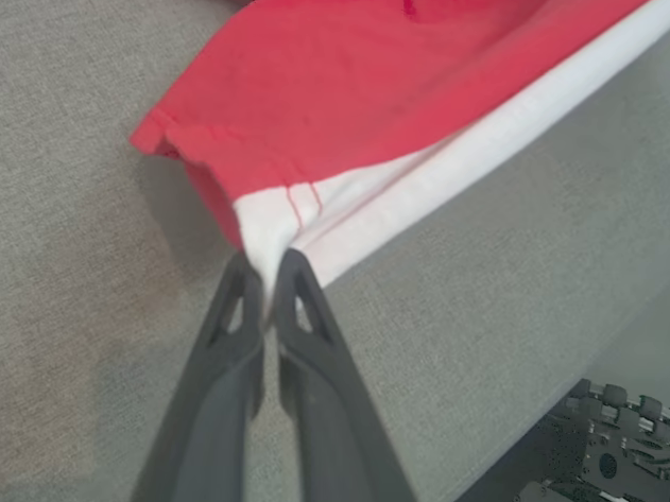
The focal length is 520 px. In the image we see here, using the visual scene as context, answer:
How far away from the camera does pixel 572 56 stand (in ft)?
0.57

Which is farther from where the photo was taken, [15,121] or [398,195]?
[15,121]

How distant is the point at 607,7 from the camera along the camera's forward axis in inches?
7.70

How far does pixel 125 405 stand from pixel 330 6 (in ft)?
0.67

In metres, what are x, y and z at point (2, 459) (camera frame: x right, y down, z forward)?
(-0.122, 0.077, 0.190)

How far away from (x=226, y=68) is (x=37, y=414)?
161 mm

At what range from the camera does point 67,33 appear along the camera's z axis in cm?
22.0

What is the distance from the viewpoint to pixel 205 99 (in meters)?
0.23

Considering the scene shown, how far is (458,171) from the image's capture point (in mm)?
143

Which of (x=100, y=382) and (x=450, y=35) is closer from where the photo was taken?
(x=100, y=382)

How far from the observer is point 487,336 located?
0.30 m

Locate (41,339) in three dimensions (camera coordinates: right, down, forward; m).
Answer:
(-0.114, 0.035, 0.199)

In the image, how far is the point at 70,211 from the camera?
0.685 ft

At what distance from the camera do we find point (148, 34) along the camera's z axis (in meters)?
0.24

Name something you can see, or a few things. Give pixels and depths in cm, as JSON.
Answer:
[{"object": "studded black wheel", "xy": [637, 448], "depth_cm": 51.7}]

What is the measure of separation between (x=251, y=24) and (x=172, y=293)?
0.13 metres

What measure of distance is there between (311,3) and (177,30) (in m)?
0.07

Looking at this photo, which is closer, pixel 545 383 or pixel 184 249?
pixel 184 249
